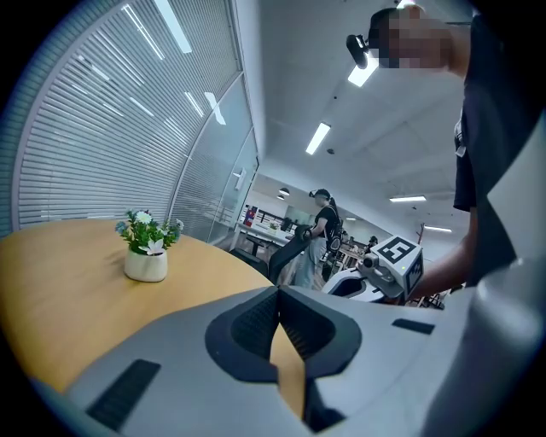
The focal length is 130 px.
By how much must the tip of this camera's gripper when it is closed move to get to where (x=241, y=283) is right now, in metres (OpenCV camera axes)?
(-0.131, 0.188, 0.338)

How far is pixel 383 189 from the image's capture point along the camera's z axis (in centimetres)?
364.1

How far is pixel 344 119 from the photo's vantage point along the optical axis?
2187 mm

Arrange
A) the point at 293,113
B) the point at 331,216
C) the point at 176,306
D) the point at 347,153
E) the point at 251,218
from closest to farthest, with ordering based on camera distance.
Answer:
1. the point at 176,306
2. the point at 331,216
3. the point at 251,218
4. the point at 293,113
5. the point at 347,153

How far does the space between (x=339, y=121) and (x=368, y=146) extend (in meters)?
0.990

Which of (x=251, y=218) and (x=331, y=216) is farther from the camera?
(x=251, y=218)

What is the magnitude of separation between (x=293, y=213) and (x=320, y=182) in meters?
1.350

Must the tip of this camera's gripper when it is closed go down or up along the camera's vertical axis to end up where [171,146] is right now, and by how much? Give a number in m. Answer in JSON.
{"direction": "up", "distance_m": 0.609}

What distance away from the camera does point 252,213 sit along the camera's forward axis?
67.37 inches

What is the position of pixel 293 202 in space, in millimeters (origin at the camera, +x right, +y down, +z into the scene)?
(649, -579, 4232)

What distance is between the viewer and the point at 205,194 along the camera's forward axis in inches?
59.75

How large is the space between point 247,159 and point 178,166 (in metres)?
1.898

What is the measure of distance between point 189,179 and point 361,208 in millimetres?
4594

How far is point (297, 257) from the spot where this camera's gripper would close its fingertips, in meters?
1.722

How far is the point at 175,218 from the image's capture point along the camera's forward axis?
1089mm

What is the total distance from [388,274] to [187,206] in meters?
1.571

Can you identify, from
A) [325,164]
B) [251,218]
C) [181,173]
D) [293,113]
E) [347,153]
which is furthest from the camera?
[325,164]

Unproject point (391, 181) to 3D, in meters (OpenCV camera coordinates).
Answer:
(3.712, -1.233, 3.168)

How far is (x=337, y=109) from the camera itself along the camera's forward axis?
204.0cm

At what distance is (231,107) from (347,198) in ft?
12.869

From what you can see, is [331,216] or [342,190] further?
[342,190]

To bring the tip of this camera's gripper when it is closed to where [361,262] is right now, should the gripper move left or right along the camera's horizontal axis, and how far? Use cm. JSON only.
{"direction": "right", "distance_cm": 15.6}

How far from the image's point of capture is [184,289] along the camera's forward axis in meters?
0.296

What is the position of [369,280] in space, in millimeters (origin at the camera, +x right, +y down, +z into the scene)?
(157, 99, 172)

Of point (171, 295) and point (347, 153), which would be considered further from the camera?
point (347, 153)

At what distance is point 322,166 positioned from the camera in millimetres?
3720

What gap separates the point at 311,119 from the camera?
2.527 metres
